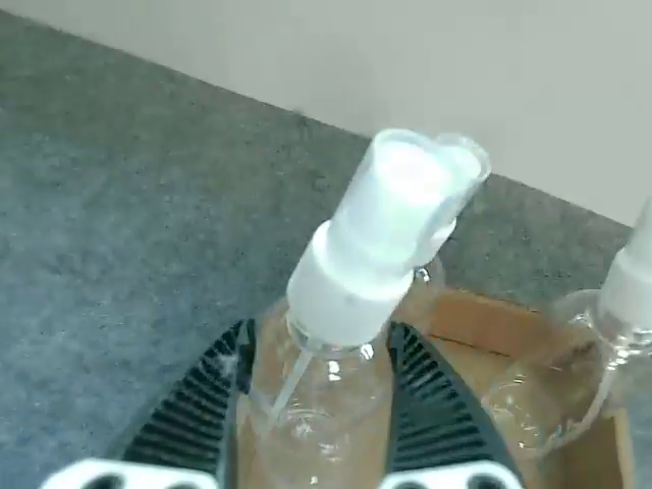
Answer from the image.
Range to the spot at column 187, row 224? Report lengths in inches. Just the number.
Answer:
11.6
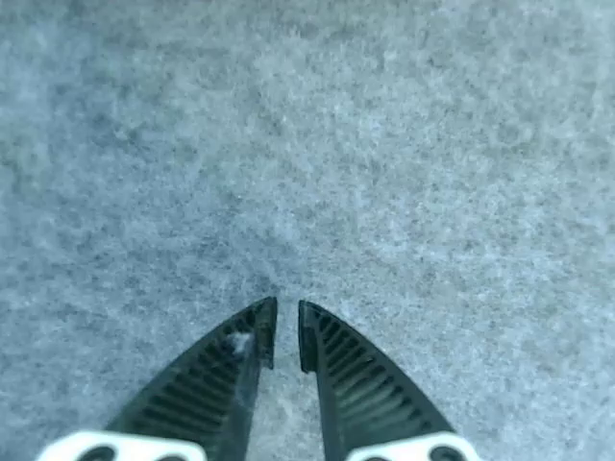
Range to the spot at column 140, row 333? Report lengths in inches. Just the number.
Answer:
5.0
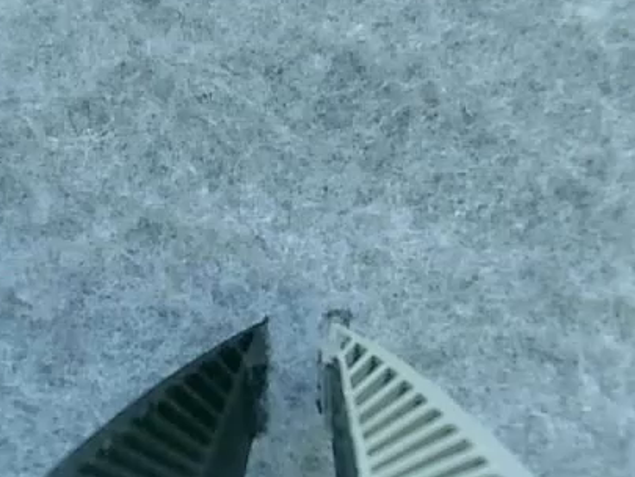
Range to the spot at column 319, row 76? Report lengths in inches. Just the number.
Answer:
5.4
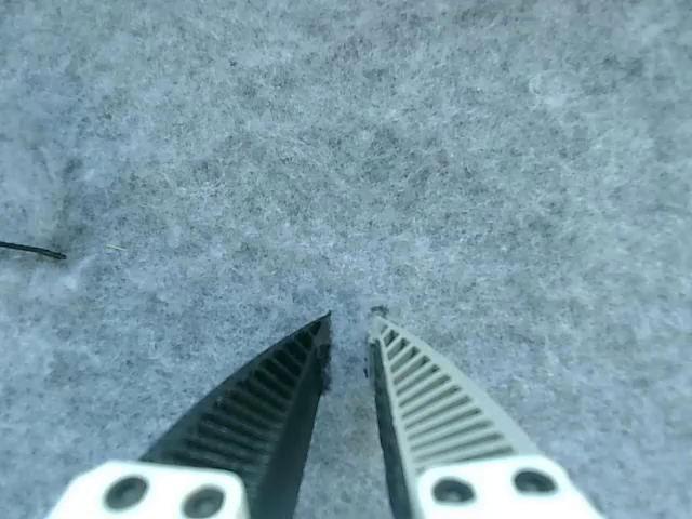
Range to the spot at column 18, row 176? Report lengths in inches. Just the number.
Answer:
5.8
